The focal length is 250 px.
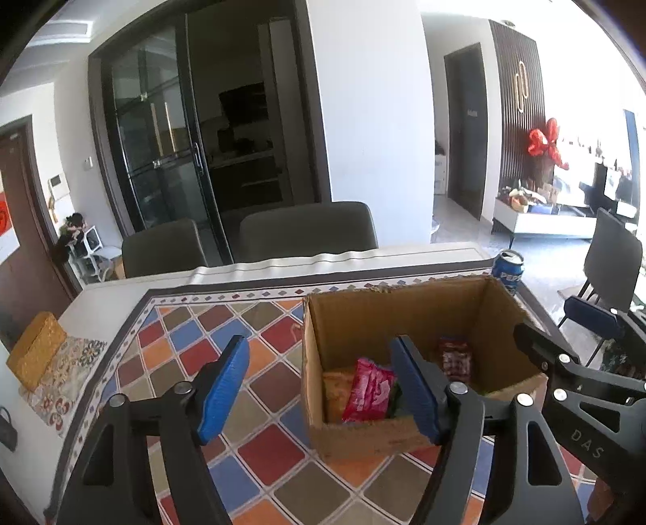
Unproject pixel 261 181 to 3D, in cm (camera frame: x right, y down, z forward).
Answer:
(-76.6, -123.2, 304.8)

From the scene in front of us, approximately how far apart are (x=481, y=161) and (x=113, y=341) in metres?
3.267

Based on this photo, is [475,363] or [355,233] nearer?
[475,363]

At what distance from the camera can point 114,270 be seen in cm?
136.4

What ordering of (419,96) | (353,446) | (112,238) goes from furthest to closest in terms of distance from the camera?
(112,238), (419,96), (353,446)

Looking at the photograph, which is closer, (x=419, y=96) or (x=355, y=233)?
(x=355, y=233)

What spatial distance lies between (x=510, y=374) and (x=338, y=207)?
55.0 cm

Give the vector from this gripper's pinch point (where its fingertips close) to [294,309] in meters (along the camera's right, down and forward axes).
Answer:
(-0.050, 0.033, 0.346)

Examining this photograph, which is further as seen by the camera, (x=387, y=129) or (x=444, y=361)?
(x=387, y=129)

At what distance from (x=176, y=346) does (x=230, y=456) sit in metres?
0.258

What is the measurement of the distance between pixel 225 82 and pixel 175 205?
2.303 metres

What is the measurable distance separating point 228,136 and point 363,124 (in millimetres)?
2601

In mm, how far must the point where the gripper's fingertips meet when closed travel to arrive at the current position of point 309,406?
69

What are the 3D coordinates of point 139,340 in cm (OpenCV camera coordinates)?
(-40.3, 14.6, 43.2)

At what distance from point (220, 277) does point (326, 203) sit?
0.344 m

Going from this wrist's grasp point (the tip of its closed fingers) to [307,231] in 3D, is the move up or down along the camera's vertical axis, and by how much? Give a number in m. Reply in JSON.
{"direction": "up", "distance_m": 0.149}

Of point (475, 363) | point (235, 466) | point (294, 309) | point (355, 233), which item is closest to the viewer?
point (235, 466)

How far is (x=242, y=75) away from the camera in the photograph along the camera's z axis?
7.710 feet

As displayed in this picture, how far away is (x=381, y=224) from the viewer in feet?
4.552

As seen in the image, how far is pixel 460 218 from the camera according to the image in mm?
2460

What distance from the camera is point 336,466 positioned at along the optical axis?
0.229 metres

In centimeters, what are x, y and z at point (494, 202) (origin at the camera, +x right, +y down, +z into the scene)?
(179.5, -74.1, 201.1)

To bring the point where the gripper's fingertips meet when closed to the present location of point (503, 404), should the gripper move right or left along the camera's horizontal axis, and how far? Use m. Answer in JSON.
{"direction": "right", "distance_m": 0.068}

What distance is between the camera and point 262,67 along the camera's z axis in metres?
1.063

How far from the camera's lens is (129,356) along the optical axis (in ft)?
1.288

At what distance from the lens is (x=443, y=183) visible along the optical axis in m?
3.064

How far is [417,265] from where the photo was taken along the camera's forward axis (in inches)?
21.83
